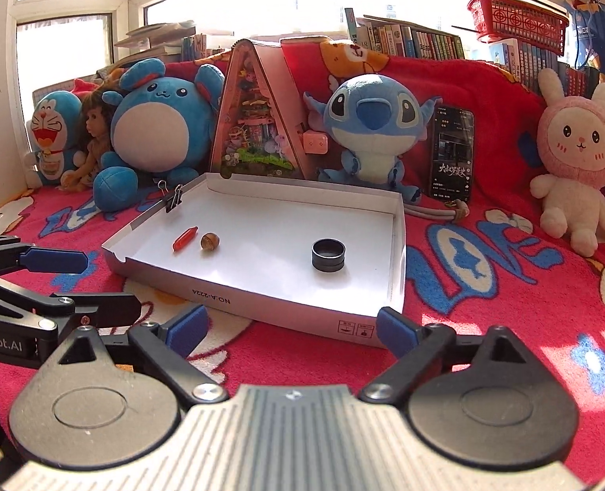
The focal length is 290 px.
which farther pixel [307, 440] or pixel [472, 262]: pixel [472, 262]
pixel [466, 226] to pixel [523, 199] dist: 6.2 inches
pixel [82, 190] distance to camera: 19.4 inches
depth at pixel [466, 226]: 14.4 inches
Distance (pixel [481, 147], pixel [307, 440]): 20.3 inches
